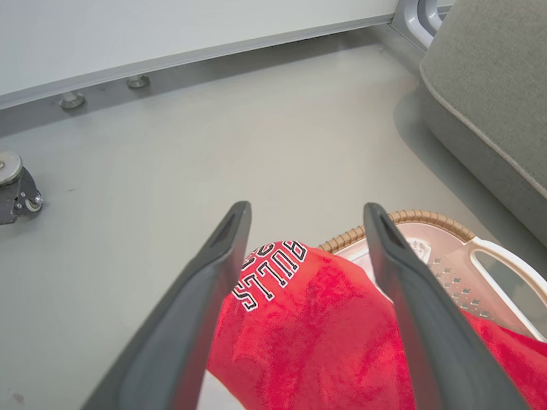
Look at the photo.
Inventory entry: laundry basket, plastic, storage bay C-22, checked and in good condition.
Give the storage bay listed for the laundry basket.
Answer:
The laundry basket is listed in storage bay C-22.
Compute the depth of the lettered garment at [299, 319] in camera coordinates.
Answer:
It's 19.3 centimetres away.
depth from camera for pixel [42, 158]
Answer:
The camera is 43.3 centimetres from pixel [42, 158].
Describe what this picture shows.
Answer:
A two-fingered gripper is held over a red fabric item with BULLS lettering, which lies partly over a light plastic basket on a grey floor, with a grey upholstered piece of furniture to the right.
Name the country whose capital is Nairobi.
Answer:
Kenya
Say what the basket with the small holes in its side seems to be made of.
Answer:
Plastic
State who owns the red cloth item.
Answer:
Can't tell from the photo
